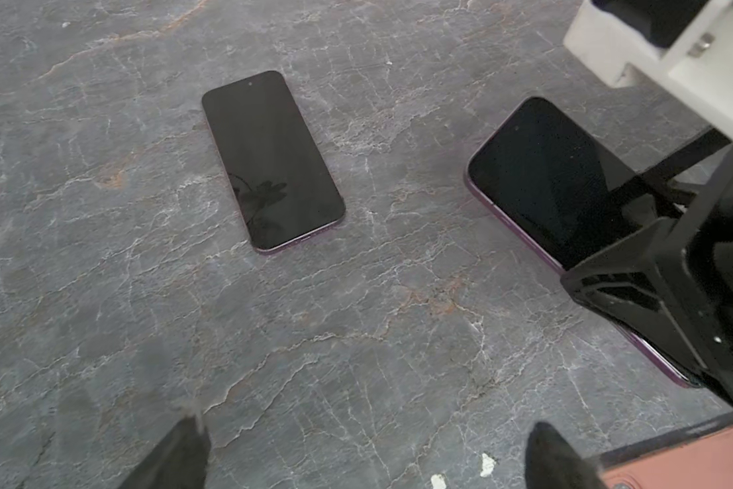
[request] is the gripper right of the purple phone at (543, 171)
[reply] no
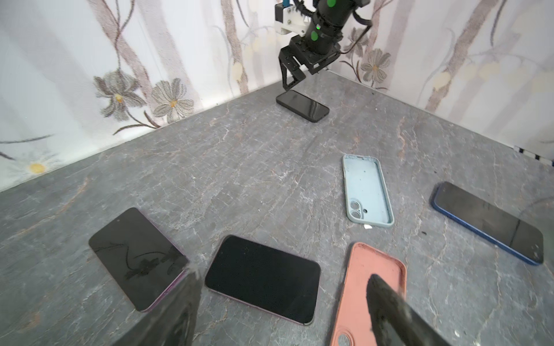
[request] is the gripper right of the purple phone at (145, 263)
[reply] yes
